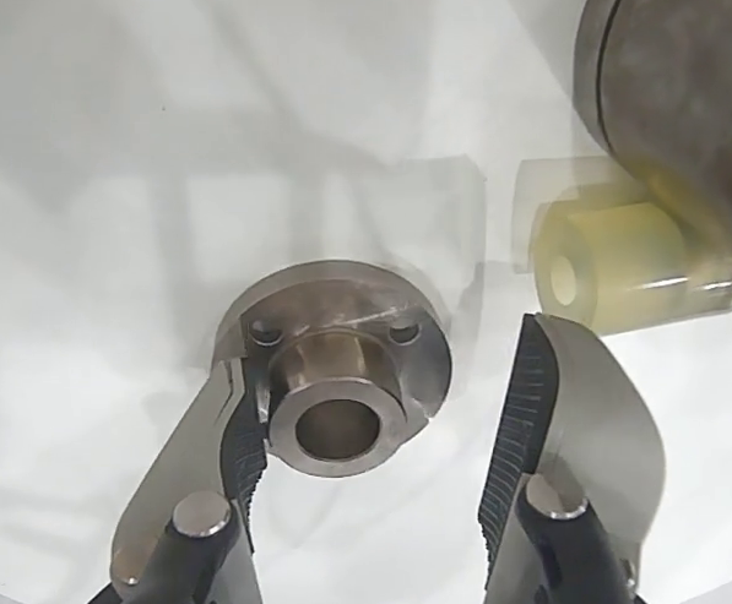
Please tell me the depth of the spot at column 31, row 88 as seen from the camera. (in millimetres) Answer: That's 110 millimetres.
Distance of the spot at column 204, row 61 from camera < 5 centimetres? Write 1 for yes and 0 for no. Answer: 0
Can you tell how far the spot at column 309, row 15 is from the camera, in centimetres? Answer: Somewhere near 11.1 centimetres.
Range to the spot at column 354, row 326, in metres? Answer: Roughly 0.138 metres from the viewpoint.
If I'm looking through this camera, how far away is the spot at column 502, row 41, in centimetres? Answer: Around 11.9 centimetres.
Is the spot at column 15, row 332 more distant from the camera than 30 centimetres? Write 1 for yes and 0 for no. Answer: 0
